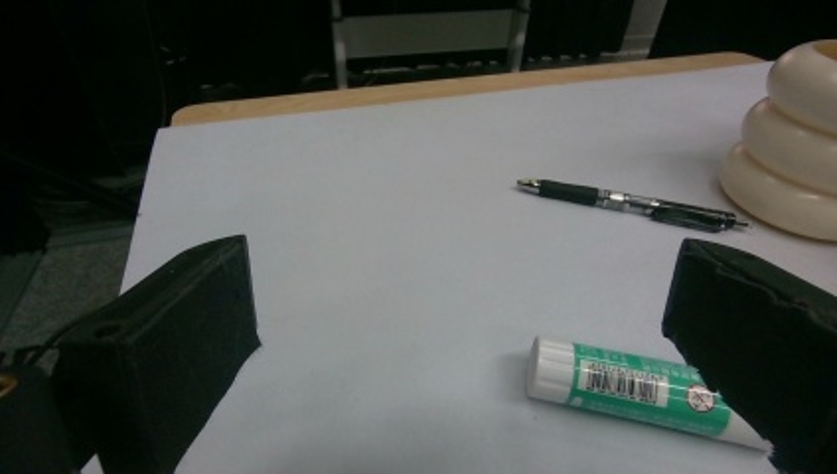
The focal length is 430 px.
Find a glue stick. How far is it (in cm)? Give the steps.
Location: (644, 390)
Opposite edges: (646, 421), (660, 359)
Span in the image = √((660 - 646)² + (421 - 359)²) = 64 px
Physical span ≈ 2.4 cm
Distance from the camera = focal length × physical span / span in the image = 430 × 2.4 / 64 = 16.1 cm
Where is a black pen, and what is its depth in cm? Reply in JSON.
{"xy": [705, 220], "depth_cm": 27.4}
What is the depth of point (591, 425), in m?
0.173
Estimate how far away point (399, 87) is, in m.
0.495
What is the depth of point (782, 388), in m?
0.068
